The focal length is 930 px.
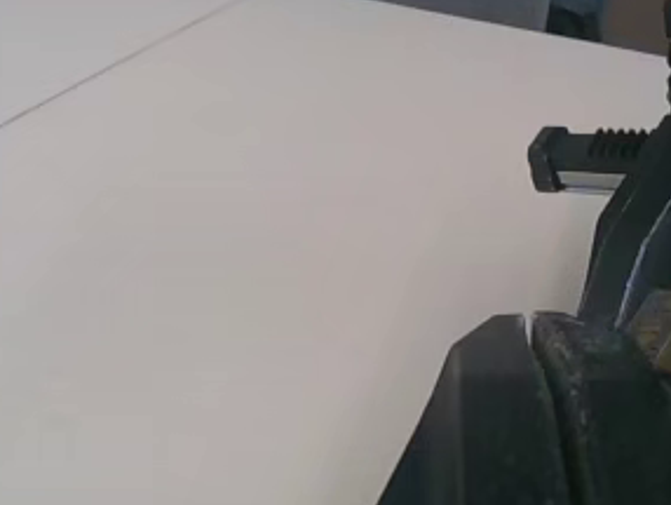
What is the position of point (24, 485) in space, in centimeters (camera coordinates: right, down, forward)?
(-8.0, 6.1, 25.0)

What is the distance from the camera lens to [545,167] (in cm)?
19.8

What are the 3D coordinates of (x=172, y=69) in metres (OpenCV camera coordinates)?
(-0.083, -0.094, 0.490)

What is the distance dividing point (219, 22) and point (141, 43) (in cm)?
6.1

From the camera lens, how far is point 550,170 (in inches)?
7.72

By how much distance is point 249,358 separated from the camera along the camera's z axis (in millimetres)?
297

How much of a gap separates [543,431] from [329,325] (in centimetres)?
24.6

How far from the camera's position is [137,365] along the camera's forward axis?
29.3 cm

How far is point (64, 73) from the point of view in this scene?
477mm

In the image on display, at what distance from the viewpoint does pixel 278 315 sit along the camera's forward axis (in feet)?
1.041

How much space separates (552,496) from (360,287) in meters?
0.269

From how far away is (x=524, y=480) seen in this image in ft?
0.213

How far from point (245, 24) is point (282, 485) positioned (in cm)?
37.1

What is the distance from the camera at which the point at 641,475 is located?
0.210 ft

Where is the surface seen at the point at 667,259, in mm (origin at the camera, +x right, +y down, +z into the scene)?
(46, 1, 123)

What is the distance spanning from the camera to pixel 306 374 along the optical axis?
0.292m
